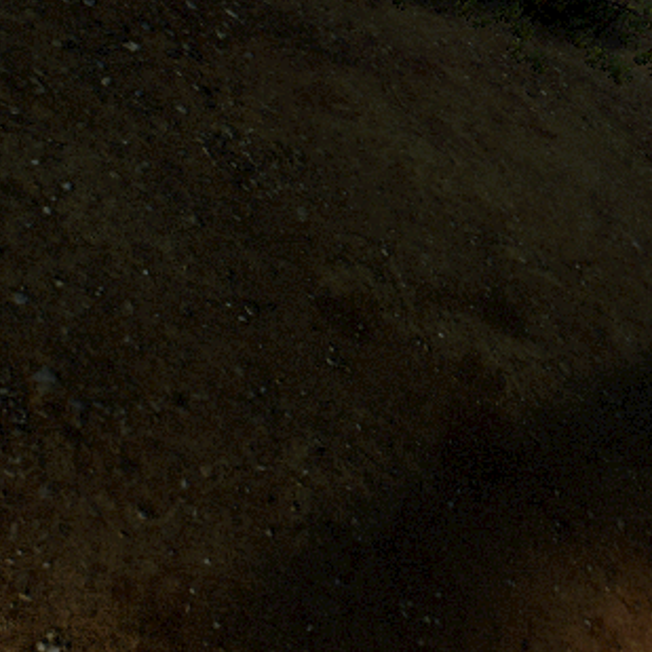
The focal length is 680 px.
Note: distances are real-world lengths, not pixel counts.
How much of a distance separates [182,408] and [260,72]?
14.8 ft

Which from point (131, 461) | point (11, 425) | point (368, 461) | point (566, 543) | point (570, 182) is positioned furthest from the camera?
point (570, 182)

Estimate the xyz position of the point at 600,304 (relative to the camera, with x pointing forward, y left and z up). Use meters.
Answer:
(7.55, -3.04, 0.23)

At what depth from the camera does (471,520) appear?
15.6 ft

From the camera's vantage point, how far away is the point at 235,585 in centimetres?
372

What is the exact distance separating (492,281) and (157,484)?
4.17m

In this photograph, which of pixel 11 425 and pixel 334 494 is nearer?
pixel 11 425

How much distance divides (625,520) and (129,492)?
4.03m

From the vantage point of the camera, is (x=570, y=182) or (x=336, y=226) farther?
(x=570, y=182)

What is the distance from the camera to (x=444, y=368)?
5623 millimetres

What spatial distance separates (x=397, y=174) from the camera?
7254mm

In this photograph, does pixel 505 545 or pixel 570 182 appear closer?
pixel 505 545

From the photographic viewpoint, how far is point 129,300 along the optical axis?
450cm

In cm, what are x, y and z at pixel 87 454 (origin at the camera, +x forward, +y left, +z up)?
(372, 132, -71)

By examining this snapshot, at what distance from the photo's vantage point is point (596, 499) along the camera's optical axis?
555 centimetres

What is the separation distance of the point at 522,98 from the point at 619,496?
7.20 metres

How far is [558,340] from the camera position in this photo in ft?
21.8

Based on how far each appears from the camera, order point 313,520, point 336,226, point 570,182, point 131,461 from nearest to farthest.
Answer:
1. point 131,461
2. point 313,520
3. point 336,226
4. point 570,182

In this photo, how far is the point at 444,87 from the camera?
31.1ft

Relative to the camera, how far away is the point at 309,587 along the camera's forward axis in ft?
12.8

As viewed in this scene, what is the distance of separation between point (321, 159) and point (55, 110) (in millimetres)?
2535

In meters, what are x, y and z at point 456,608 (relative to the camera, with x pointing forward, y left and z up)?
(4.29, -0.82, -1.78)

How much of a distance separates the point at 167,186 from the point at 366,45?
498cm
